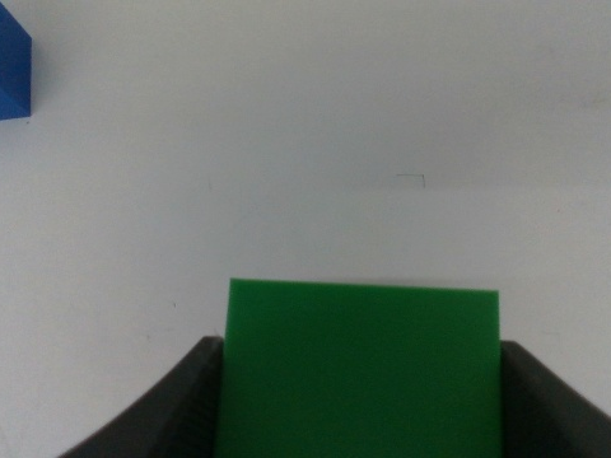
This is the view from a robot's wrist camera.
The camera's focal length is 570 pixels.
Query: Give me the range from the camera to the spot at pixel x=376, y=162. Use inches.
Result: Maybe 11.4in.
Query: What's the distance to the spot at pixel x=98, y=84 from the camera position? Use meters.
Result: Looks like 0.305m.
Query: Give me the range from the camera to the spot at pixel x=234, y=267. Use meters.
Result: 0.280m or so.
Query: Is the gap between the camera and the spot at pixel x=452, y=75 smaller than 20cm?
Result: no
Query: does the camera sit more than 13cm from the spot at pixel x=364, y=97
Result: yes
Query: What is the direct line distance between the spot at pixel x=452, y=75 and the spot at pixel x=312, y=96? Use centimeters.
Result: Around 7.4cm, point to point.
